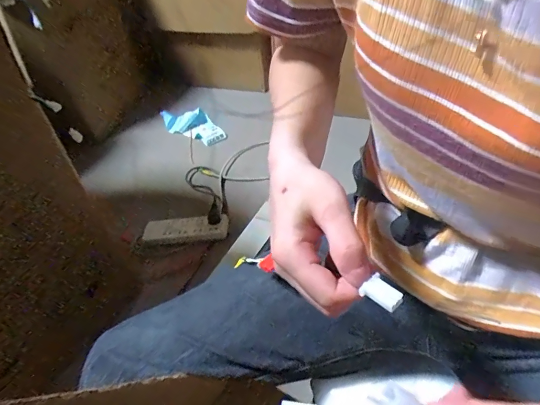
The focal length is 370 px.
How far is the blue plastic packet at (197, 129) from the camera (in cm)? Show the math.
Opposite edges: (160, 112), (227, 135)
Actual size ≈ 27.9 cm
Apparent size = √((227 − 160)² + (135 − 112)²) = 71 px
Depth = focal length × actual size / apparent size = 370 × 27.9 / 71 = 145.4 cm
